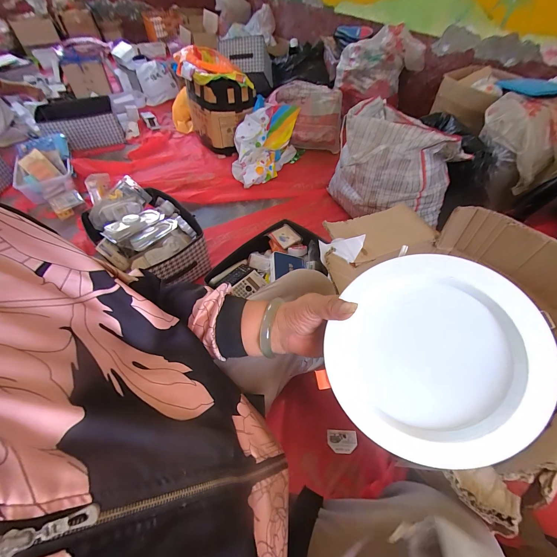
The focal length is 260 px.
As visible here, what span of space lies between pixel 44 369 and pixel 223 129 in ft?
5.84

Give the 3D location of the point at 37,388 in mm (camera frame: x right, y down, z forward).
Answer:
(-129, 59, 142)

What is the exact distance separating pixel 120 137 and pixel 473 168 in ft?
7.01

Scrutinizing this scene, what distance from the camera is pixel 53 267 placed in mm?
186

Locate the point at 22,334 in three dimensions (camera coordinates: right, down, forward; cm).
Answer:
(-14.7, 3.2, 15.2)

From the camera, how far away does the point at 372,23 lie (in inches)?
70.23

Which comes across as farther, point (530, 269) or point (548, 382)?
point (530, 269)

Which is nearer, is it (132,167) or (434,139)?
(434,139)

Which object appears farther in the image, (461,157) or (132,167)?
(132,167)

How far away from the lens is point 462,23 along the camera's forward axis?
146.2cm

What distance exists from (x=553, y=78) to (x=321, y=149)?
111.4cm

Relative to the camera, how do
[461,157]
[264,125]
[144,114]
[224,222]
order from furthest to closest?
[144,114], [264,125], [224,222], [461,157]

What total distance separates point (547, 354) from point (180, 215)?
3.614 ft

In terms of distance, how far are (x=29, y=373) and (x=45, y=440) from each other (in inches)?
1.42

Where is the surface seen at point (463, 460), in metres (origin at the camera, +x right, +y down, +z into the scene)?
(0.155, 0.153, 0.222)

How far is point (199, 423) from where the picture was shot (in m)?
0.22

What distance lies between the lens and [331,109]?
163.7 cm

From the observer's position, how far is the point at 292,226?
3.287 feet

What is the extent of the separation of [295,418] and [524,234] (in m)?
0.71

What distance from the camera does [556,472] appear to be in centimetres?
40.0

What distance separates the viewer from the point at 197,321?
32.3 centimetres

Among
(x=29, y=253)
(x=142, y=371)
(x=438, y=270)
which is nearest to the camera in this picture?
(x=29, y=253)

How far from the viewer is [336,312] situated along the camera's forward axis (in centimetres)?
25.0
